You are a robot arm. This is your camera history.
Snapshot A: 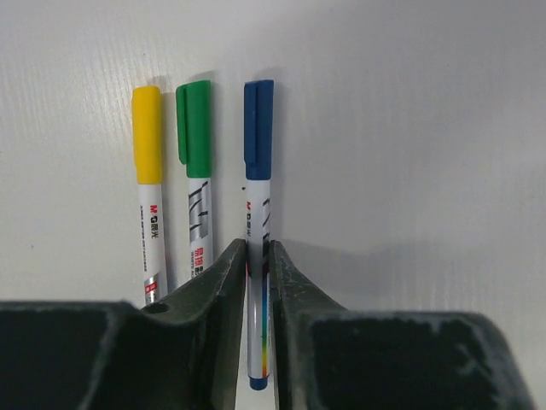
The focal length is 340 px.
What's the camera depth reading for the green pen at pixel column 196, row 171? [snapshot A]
14.4 centimetres.
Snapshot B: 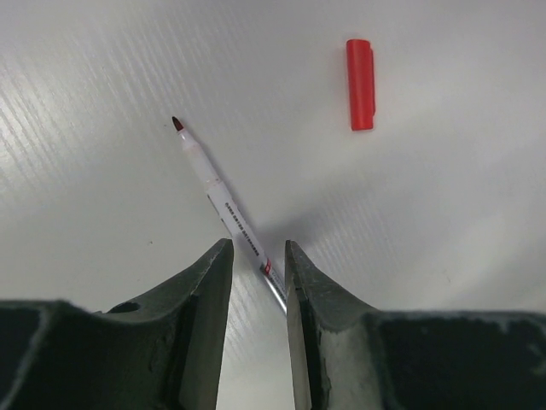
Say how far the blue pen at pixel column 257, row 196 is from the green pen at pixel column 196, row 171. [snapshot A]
2.9 centimetres.
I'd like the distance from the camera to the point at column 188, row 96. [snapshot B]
15.4 centimetres.
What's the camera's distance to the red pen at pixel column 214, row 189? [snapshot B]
16.3 centimetres.
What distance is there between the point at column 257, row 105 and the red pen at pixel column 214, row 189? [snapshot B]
4.6 centimetres.
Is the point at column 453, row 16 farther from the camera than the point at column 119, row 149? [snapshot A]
No.
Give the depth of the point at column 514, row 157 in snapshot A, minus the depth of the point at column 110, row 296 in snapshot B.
-2.8 centimetres.
